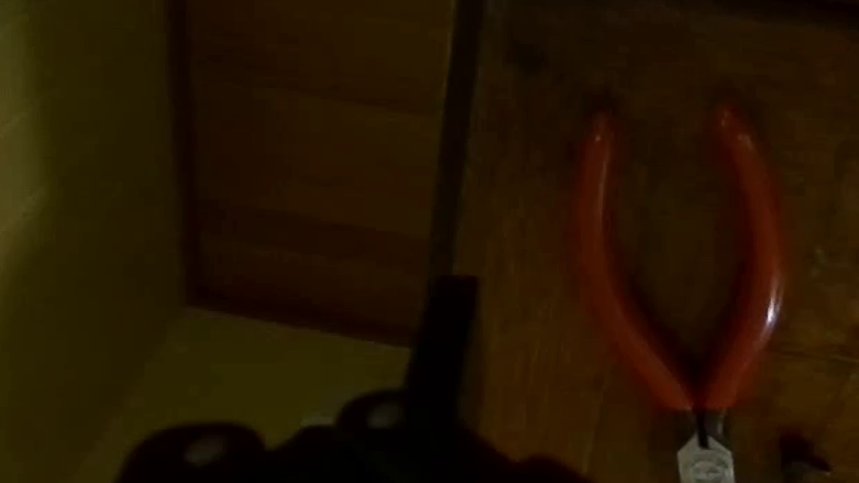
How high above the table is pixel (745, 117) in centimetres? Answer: 0.0 cm
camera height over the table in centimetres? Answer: 20.4 cm
